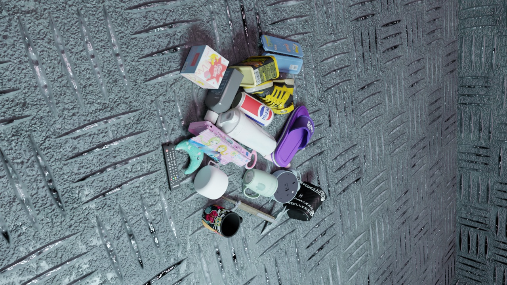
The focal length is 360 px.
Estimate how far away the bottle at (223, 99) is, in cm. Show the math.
Edges: (233, 68), (209, 121)
Physical span across the line of sight ≈ 17.8 cm
Apparent span = √((233 - 209)² + (121 - 68)²) = 58 px
Distance = focal length · physical span / apparent span = 360 · 17.8 / 58 = 110.5 cm
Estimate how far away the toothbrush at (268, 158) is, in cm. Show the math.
Edges: (244, 167), (290, 166)
Physical span across the line of sight ≈ 16.8 cm
Apparent span = √((290 - 244)² + (167 - 166)²) = 46 px
Distance = focal length · physical span / apparent span = 360 · 16.8 / 46 = 131.5 cm
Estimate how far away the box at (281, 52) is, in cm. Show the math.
Edges: (262, 55), (303, 54)
Physical span across the line of sight ≈ 14.7 cm
Apparent span = √((303 - 262)² + (55 - 54)²) = 41 px
Distance = focal length · physical span / apparent span = 360 · 14.7 / 41 = 129.1 cm
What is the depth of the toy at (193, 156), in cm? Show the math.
Edges: (183, 140), (195, 170)
Physical span across the line of sight ≈ 9.9 cm
Apparent span = √((195 - 183)² + (170 - 140)²) = 32 px
Distance = focal length · physical span / apparent span = 360 · 9.9 / 32 = 111.4 cm
